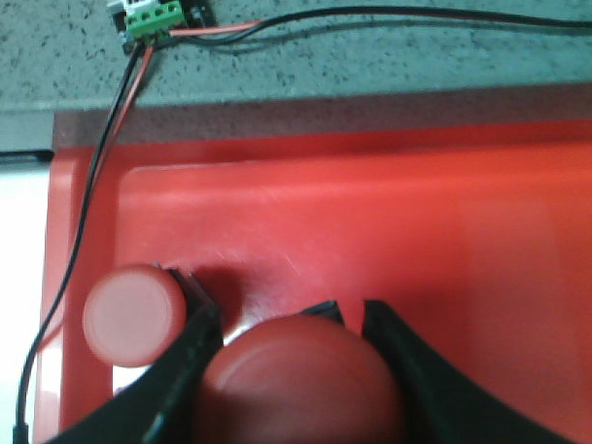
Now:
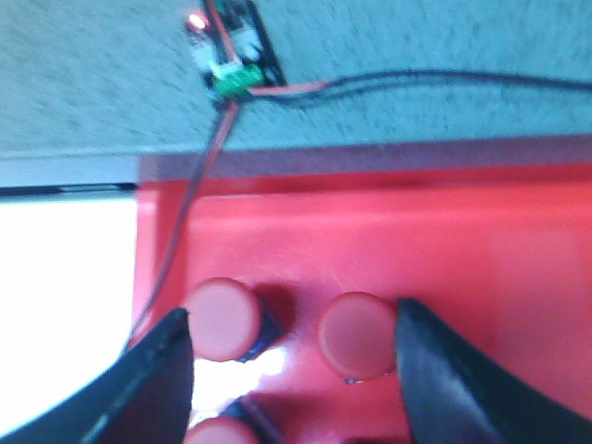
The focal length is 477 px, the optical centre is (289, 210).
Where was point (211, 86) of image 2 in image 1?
[123, 28]
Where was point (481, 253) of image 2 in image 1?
[449, 227]
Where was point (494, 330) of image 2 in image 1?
[462, 312]
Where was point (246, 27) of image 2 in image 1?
out of view
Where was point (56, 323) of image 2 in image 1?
out of view
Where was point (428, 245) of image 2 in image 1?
[390, 219]
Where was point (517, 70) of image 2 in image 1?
[489, 8]
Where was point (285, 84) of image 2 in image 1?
[214, 24]
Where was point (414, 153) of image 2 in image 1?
[371, 111]
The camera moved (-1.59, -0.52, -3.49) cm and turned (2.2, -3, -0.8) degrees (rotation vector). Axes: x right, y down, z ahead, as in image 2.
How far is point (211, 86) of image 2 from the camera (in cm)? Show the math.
In image 1: (123, 28)
Lens distortion: small
Corrected for the turn = (123, 28) rotated by (-2.2, 3, 0.8) degrees = (155, 49)
Parallax in x = 155 - 211 = -56 px
Pixels from centre = 155 - 289 = -134 px
Depth = (focal length * move right - pixels from centre * move ahead) / parallax = (477 * (-1.59) - (-134) * (-3.49)) / (-56) = (-758.43 - 467.66) / (-56) = -1226.09 / (-56) = 21.9 cm
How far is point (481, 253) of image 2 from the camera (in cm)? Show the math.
In image 1: (449, 227)
Lens distortion: small
Corrected for the turn = (449, 227) rotated by (-2.2, 3, 0.8) degrees = (477, 248)
Parallax in y = 248 - 253 = -5 px, too small to triangulate
Depth by eye: about 28.6 cm
